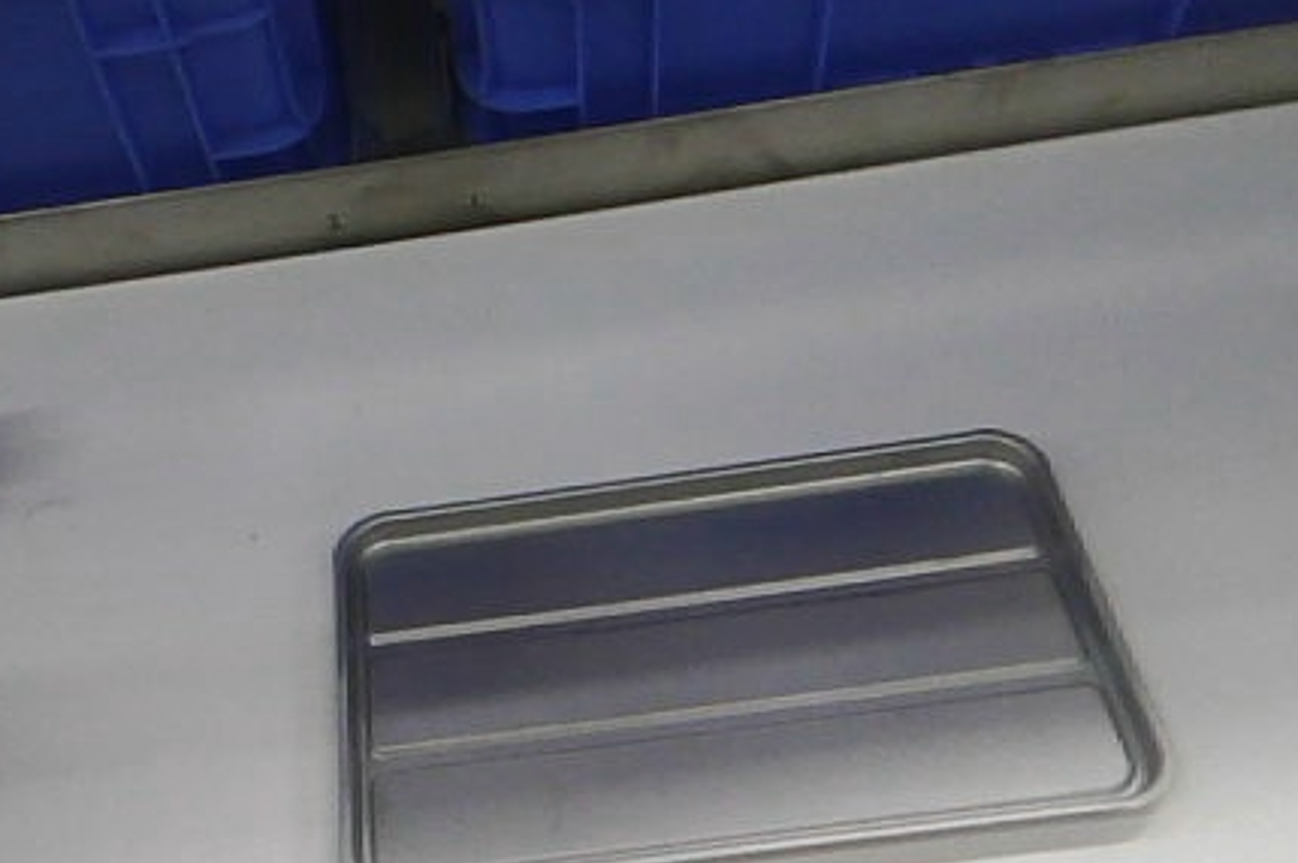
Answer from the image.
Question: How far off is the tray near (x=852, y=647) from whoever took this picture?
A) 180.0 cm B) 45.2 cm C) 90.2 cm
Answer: B

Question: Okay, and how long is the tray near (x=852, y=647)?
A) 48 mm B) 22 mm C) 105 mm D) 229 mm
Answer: D

